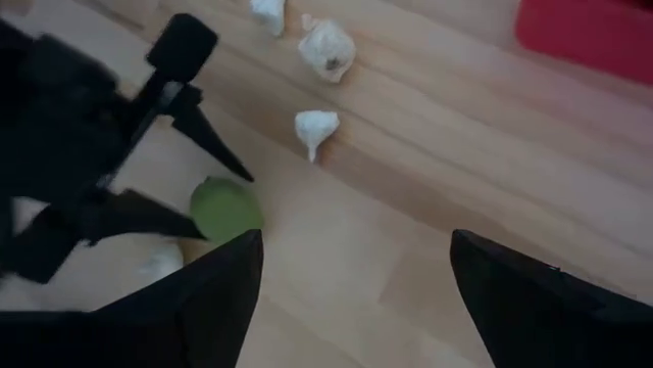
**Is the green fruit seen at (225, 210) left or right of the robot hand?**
Measured against the claw, the green fruit seen at (225, 210) lies left.

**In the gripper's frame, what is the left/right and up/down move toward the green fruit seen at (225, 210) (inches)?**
The alignment correction needed for the green fruit seen at (225, 210) in the tool frame is 3.5 inches to the left and 1.9 inches down.

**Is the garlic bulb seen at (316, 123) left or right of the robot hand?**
Measured against the claw, the garlic bulb seen at (316, 123) lies left.

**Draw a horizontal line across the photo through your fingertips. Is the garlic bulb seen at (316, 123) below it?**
No.

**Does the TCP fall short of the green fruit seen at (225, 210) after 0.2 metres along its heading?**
No.

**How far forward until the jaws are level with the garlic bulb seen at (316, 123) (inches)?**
Along the tool axis, the garlic bulb seen at (316, 123) sits beyond the tool tip by 5.8 inches.

